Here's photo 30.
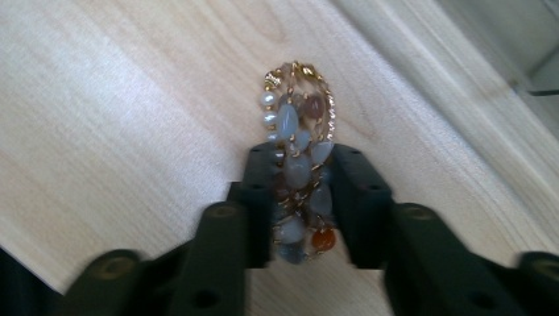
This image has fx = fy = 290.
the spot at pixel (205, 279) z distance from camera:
2.0 inches
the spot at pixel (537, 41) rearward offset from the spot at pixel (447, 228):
1.5 inches
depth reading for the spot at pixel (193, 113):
4.2 inches
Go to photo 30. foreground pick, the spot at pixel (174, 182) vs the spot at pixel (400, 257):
the spot at pixel (400, 257)
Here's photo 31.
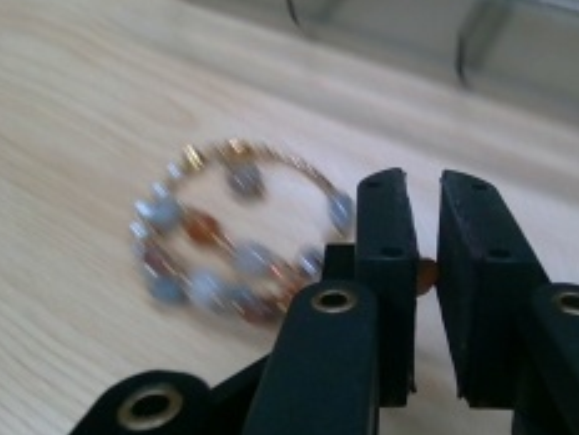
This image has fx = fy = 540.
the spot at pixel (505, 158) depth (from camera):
5.9 inches
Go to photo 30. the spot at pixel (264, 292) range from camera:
4.5 inches
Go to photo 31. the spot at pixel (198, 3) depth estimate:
8.3 inches
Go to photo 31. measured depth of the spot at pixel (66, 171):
7.1 inches
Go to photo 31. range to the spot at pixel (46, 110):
7.7 inches
